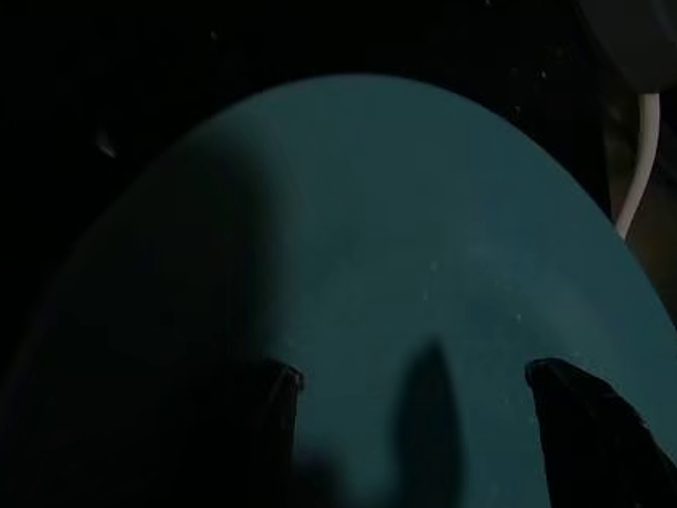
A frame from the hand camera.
What's the z-distance of the point at [229, 176] from the camera?
=> 10.8 centimeters.
What's the z-distance of the point at [582, 20] from the camera?
=> 28.3 centimeters.
What's the z-distance of the point at [300, 394] from the camera?
=> 11.2 centimeters.
What's the z-distance of the point at [229, 216] from the camera?
=> 10.7 centimeters.
What's the z-distance of the point at [78, 339] from the camera?
=> 9.1 centimeters.
What's the z-distance of the point at [292, 112] from the camera?
=> 11.8 centimeters.
Estimate how far from the lens the point at [369, 473] is.
=> 12.3 centimeters.
